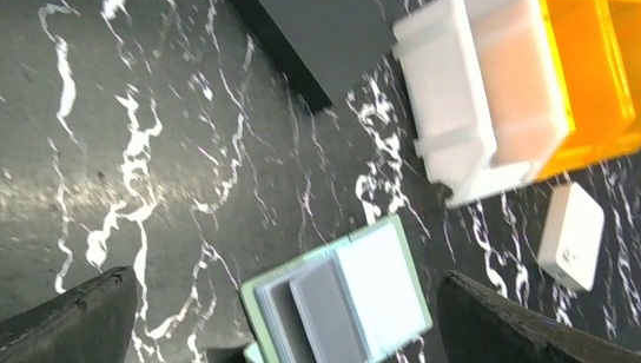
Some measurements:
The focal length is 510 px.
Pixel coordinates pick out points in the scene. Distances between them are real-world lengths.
- Euclidean distance point x=204, y=87 to point x=466, y=5: 249 mm
- Euclidean distance point x=618, y=129 to point x=290, y=213: 386 mm
- Euclidean distance point x=233, y=206 to point x=265, y=103: 84 mm
- camera depth of point x=466, y=5: 463 mm
- point x=215, y=169 depth: 352 mm
- estimated depth of point x=204, y=87: 358 mm
- distance from camera to point x=618, y=129: 555 mm
- depth of point x=290, y=213: 381 mm
